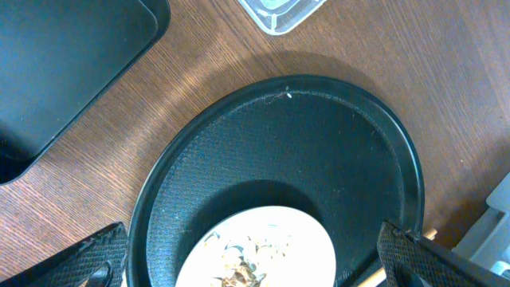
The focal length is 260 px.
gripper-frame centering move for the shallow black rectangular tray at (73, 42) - 0.15 meters to the left and 0.05 meters up
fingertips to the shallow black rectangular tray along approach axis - 0.15 meters
